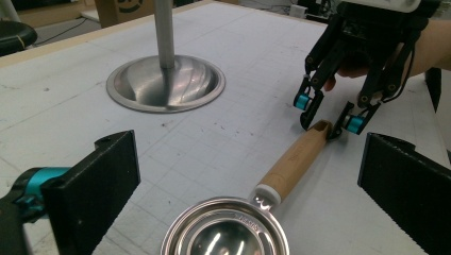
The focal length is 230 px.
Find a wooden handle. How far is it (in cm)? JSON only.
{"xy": [282, 177], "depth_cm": 16.9}
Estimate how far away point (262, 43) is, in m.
0.433
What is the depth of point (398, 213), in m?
0.076
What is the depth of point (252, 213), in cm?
15.4
